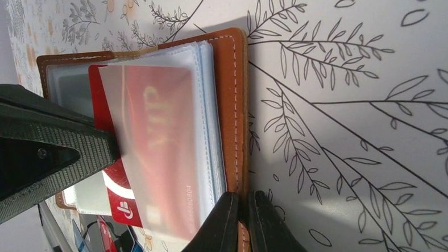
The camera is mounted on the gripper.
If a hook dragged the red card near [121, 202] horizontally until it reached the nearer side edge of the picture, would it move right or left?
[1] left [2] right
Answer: 1
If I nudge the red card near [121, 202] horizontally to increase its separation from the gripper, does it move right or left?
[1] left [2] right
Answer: 1
